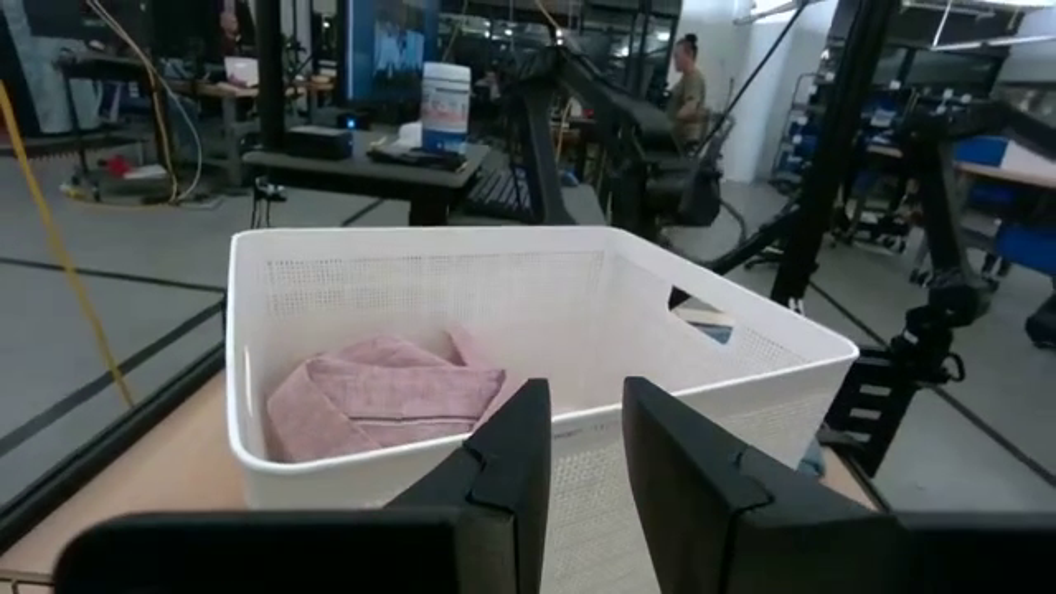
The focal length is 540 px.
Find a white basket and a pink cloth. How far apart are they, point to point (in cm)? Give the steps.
White basket: pixel (555, 291), depth ≈ 56.5 cm
Pink cloth: pixel (375, 395), depth ≈ 39.6 cm
Gap in the image plane ≈ 16.2 cm
Depth gap = 56.5 - 39.6 = 16.9 cm
Distance = sqrt(gap in the image plane^2 + depth gap^2) = sqrt(16.2^2 + 16.9^2) = 23.4 cm
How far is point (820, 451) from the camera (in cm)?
61.0
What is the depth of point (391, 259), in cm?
47.2
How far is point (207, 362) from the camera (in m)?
0.60
